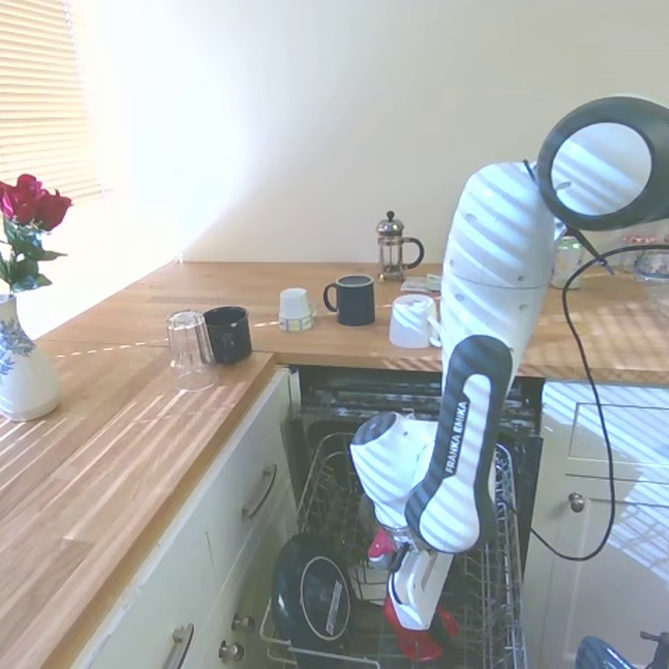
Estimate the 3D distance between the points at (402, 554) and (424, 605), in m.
0.069
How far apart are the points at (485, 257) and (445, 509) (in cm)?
27.0
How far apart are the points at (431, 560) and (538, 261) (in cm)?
43.4
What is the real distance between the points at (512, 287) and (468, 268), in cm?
4.7
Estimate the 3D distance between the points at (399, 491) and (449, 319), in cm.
24.3
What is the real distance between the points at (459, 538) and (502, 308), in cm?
25.1
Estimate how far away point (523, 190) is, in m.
0.534
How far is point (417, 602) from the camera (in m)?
0.699
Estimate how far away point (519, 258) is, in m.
0.549
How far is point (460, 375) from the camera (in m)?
0.566
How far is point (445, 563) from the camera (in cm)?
77.6
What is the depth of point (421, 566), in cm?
72.4
